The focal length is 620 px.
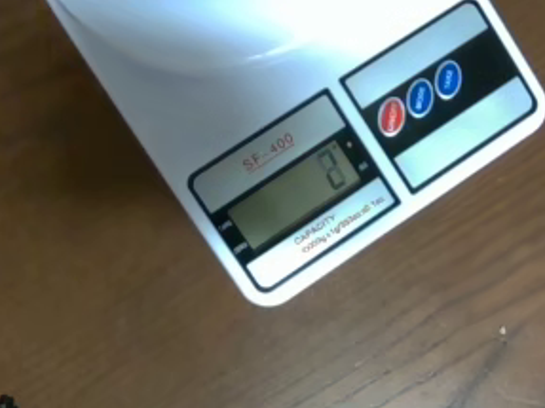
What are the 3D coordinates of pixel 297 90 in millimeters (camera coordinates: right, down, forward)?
(11, -45, 248)

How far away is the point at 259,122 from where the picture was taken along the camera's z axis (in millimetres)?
247

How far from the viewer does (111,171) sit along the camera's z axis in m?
0.268

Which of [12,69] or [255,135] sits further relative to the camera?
[12,69]

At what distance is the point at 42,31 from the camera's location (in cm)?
27.7

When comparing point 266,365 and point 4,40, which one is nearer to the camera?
point 266,365

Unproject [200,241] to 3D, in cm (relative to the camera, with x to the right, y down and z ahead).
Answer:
(-3.0, 1.6, 26.4)

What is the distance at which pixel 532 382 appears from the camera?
25.2 cm

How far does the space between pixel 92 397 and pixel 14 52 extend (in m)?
0.150

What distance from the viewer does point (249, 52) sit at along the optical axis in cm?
23.9

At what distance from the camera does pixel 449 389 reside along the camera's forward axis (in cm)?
25.3

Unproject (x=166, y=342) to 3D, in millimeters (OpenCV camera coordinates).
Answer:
(-43, 58, 258)

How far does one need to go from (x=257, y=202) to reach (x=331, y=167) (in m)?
0.033

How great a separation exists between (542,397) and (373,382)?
7.4 centimetres

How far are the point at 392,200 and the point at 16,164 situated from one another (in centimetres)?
15.8

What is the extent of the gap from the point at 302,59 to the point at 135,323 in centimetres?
12.8

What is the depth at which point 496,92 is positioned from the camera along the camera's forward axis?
0.252 metres

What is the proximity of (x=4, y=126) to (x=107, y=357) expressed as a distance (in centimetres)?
10.7

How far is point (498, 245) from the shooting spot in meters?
0.260

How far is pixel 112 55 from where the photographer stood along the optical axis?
9.75 inches

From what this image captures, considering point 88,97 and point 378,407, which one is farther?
point 88,97
